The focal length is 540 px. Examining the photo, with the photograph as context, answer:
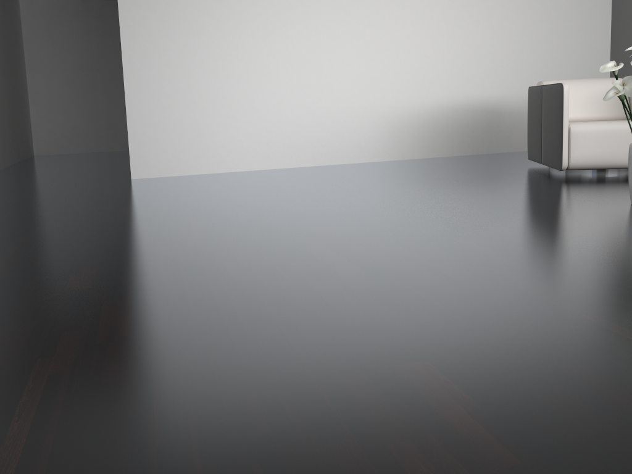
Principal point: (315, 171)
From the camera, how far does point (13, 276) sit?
6.30 feet

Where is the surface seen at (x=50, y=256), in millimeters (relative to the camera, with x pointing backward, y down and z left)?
(-2174, 339, 1063)

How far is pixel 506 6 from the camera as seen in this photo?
5651 millimetres

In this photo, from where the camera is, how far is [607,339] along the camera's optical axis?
125 cm

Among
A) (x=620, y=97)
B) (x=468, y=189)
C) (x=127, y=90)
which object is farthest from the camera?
(x=127, y=90)

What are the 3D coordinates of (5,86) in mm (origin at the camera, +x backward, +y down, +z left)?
(-6582, -1030, 3756)

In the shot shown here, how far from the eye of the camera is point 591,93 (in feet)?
14.0

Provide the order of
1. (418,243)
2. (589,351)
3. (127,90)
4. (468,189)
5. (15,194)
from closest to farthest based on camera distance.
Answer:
(589,351) → (418,243) → (468,189) → (15,194) → (127,90)

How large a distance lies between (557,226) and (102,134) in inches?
290

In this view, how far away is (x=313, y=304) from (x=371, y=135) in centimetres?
389

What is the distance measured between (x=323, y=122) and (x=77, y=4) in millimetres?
4991

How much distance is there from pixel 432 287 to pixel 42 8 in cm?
804

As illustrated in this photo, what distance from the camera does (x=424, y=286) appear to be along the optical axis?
1.66m

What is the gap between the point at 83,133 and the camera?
8.20m

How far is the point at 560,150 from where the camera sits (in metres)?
3.79

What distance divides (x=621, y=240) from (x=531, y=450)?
151 centimetres

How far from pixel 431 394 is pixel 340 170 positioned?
3.77 meters

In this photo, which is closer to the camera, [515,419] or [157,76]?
[515,419]

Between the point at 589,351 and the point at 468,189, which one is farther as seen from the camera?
the point at 468,189

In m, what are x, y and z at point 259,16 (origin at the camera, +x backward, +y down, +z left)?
(-4.87, -1.39, 0.51)

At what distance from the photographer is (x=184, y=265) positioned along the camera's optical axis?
198cm

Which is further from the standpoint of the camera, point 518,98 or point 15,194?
point 518,98

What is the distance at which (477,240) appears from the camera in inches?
85.7
